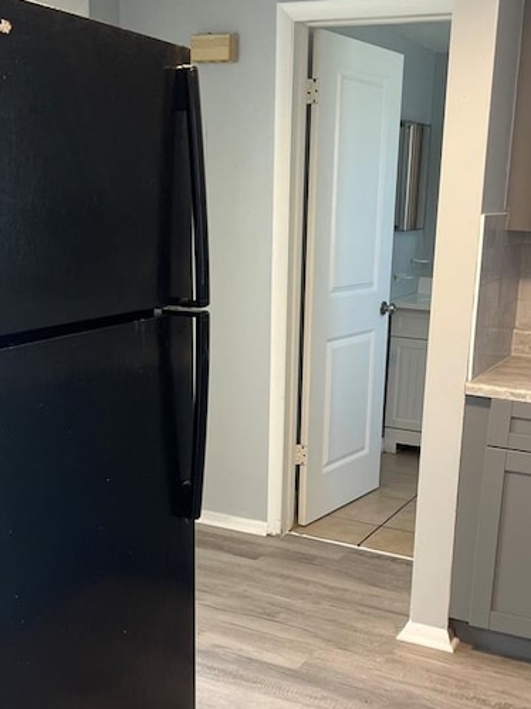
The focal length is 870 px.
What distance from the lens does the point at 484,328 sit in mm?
2896

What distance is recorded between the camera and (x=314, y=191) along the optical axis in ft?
12.4

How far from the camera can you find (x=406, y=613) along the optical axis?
126 inches

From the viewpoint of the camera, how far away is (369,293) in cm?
425

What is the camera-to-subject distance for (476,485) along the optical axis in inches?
111

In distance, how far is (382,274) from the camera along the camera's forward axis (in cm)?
435

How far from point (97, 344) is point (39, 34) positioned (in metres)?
0.51

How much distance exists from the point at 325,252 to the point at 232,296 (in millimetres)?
462

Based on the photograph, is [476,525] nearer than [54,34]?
No

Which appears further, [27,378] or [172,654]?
[172,654]

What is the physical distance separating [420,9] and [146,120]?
80.0 inches

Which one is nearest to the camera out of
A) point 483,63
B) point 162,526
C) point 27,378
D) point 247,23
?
point 27,378

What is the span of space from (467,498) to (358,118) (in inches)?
76.3

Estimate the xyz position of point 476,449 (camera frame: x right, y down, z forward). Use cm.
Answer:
(70, 31, 281)

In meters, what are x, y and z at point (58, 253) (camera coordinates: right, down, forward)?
(-0.34, -0.17, 1.49)

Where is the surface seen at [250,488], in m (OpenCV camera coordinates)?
(-0.07, 0.61, 3.95)

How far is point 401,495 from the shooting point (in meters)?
4.48

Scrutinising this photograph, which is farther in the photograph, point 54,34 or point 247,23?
point 247,23

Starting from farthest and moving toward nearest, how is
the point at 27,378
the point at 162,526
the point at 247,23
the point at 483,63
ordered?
the point at 247,23, the point at 483,63, the point at 162,526, the point at 27,378

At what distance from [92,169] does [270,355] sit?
230 centimetres

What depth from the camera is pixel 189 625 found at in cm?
196

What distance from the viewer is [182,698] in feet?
6.44

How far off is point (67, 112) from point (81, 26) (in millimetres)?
146
